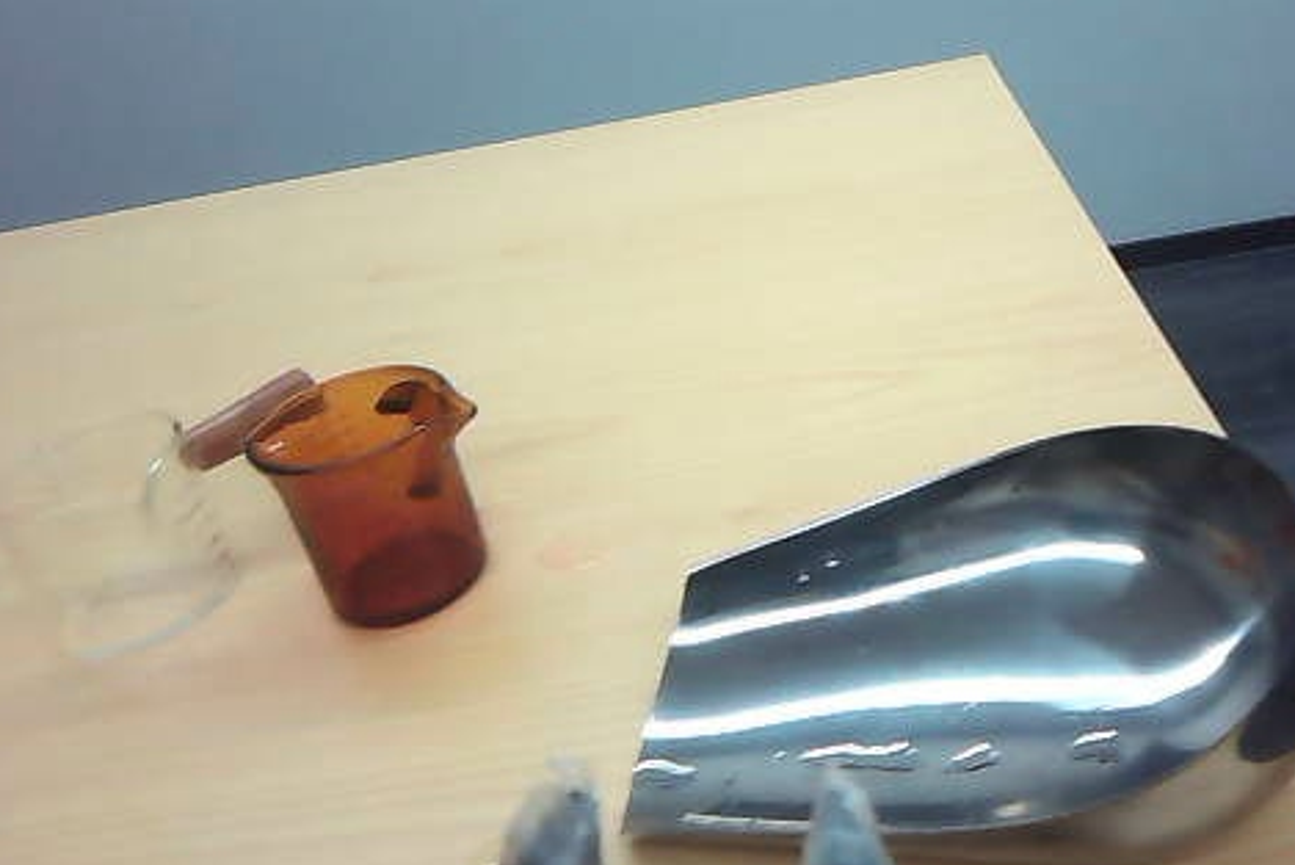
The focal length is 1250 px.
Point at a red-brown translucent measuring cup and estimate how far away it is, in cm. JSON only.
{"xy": [357, 457], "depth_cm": 36.2}
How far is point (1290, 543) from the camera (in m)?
0.281
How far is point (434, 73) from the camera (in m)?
1.763
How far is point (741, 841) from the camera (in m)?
0.287
